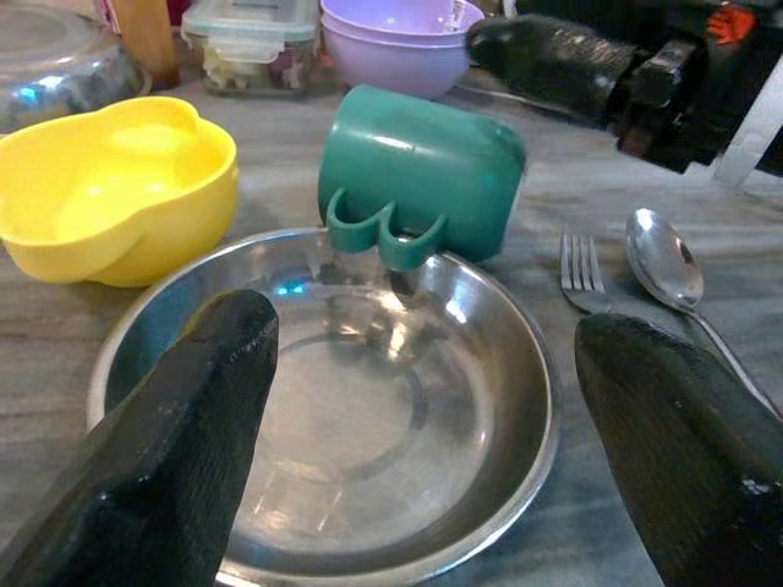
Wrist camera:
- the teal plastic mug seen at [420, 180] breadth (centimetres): 9.6
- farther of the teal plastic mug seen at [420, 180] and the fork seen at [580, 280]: fork
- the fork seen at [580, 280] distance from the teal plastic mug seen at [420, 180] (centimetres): 11.3
